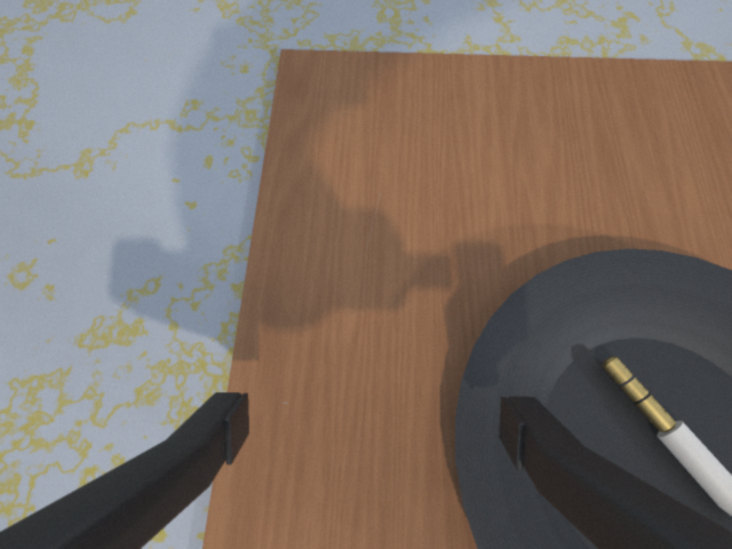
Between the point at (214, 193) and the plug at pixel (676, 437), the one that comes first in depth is the plug at pixel (676, 437).
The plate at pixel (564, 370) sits 0.17 m from the camera.
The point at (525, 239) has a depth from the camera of 0.20 m.
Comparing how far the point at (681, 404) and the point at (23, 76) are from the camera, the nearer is the point at (681, 404).
